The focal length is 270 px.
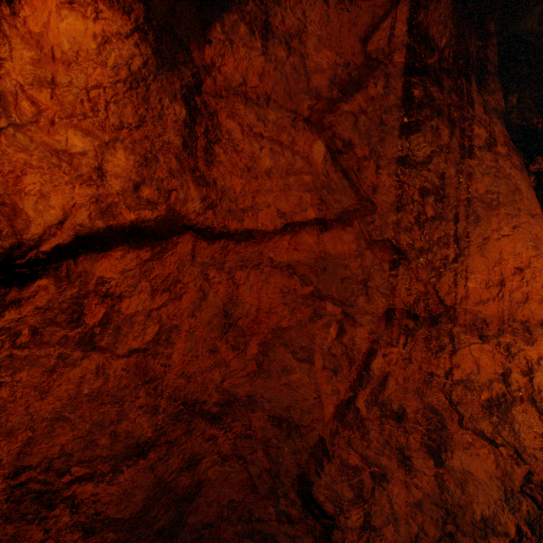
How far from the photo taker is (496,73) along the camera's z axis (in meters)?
2.82

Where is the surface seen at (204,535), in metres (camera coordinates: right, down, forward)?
(-0.40, 1.59, 1.64)

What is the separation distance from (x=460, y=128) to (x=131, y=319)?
9.04 ft

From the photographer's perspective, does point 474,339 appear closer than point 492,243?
Yes

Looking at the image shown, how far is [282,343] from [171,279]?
2.69 feet

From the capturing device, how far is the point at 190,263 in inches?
62.4

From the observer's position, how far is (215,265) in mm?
1667

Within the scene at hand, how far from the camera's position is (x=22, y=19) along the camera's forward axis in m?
1.31

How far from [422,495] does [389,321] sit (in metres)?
1.09

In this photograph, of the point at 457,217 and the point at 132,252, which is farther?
the point at 457,217

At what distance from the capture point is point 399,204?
201cm

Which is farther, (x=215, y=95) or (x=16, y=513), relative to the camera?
(x=215, y=95)

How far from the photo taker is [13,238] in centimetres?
129

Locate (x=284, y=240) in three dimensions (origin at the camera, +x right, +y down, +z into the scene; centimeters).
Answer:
(9, -21, 184)

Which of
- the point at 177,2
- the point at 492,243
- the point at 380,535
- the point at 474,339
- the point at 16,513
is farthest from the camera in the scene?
the point at 492,243

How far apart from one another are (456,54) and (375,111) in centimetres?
113

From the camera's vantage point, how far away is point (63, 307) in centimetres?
134

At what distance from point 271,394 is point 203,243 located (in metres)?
1.07

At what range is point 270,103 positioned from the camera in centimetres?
186

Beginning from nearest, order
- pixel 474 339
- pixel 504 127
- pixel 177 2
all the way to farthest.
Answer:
1. pixel 177 2
2. pixel 474 339
3. pixel 504 127

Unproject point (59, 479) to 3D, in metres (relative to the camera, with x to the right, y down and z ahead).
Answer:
(-1.03, 1.01, 1.32)

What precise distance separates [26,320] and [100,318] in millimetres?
317

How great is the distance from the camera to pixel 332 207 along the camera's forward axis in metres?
1.87
